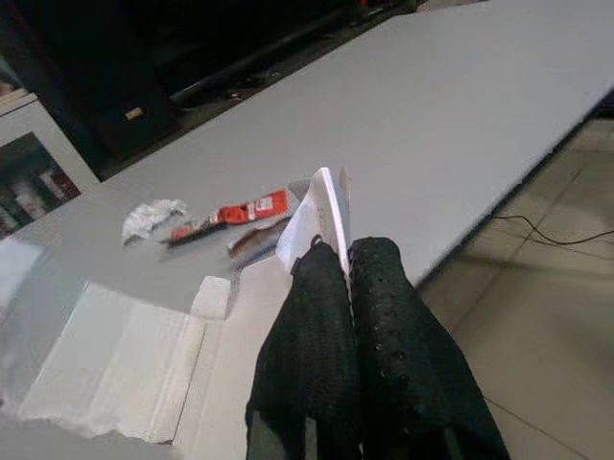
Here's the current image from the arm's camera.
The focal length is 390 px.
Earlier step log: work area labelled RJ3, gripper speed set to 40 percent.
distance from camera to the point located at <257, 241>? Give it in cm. 37.4
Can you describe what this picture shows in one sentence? A dark two-fingered gripper holds a piece of white paper or card over a grey table, with a crumpled white tissue, a red-orange packet and other items lying nearby.
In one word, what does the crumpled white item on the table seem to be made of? Paper
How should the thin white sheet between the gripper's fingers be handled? Hold it with a light, steady grip and move it slowly so it doesn't crease or tear.
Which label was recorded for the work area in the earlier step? The work area was labelled RJ3.
